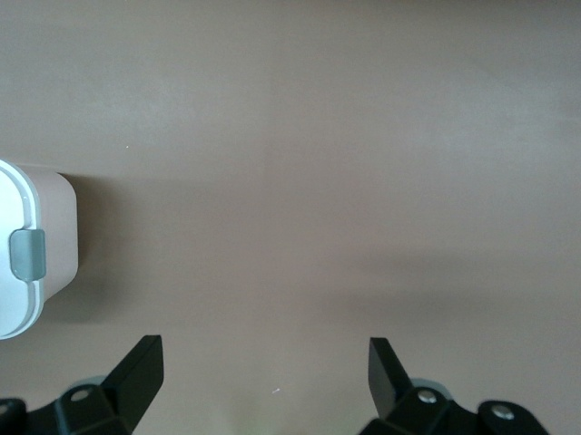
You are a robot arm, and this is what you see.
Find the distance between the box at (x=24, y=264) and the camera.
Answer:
Approximately 16.9 in
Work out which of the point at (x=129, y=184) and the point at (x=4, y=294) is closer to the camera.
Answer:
The point at (x=4, y=294)
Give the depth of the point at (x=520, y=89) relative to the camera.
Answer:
Approximately 22.3 in
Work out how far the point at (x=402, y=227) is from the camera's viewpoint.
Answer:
Approximately 23.4 in
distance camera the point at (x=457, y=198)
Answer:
Approximately 23.2 in
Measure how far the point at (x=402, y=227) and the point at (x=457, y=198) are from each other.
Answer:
Approximately 4.1 in
